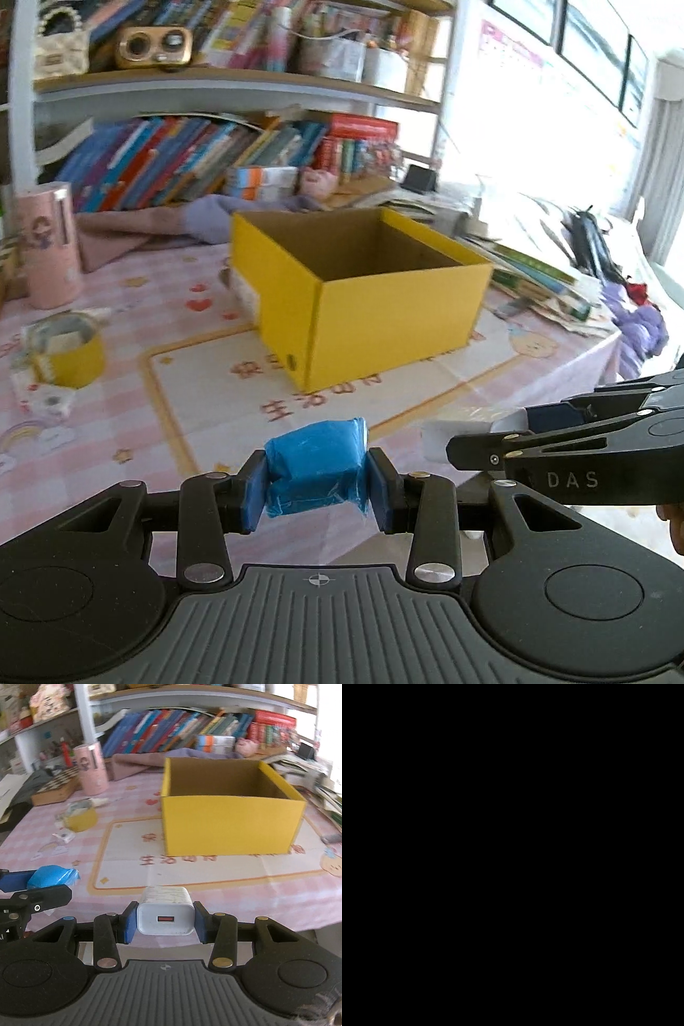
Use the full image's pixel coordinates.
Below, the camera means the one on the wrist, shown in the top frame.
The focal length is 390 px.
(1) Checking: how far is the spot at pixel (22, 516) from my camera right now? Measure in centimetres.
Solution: 19.9
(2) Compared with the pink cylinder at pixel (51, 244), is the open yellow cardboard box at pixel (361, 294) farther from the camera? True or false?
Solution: false
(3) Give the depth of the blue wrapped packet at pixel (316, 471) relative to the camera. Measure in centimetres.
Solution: 13.0
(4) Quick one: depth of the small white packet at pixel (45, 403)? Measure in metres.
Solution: 0.280
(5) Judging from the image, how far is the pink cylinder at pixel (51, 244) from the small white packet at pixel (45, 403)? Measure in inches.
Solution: 9.3
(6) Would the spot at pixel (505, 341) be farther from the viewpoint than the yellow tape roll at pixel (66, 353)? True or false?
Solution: true
